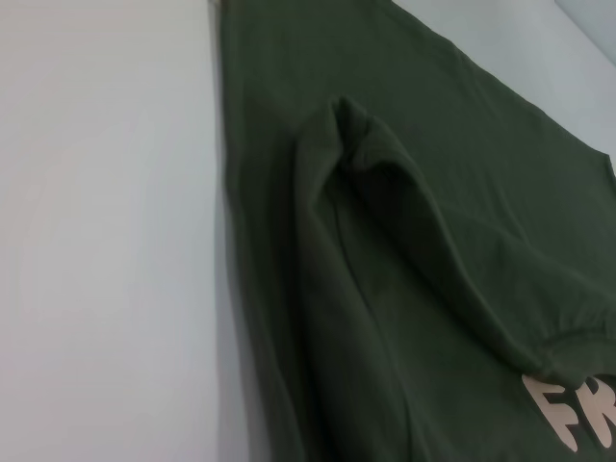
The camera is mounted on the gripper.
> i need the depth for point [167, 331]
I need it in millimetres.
approx. 195 mm
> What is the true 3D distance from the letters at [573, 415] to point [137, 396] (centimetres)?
approx. 26.2 cm
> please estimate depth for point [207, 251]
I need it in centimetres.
approx. 22.3 cm
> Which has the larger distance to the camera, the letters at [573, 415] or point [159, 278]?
the letters at [573, 415]
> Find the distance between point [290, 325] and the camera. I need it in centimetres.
approx. 22.9 cm
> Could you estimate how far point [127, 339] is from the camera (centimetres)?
approx. 18.4 cm
